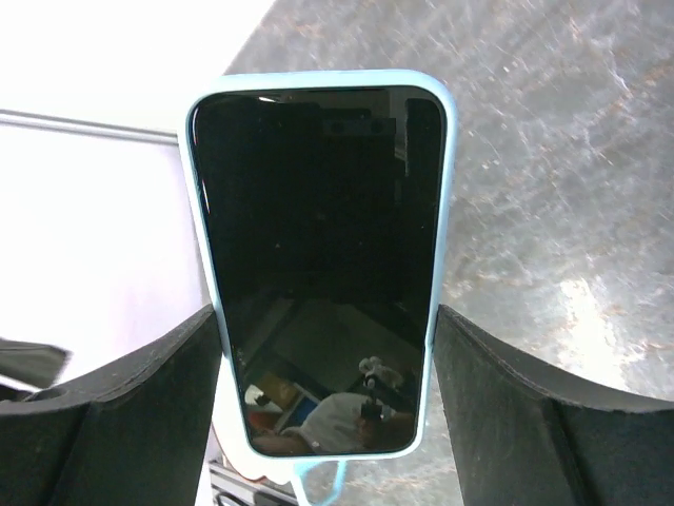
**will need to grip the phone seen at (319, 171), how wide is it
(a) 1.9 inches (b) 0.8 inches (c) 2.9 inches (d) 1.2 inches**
c

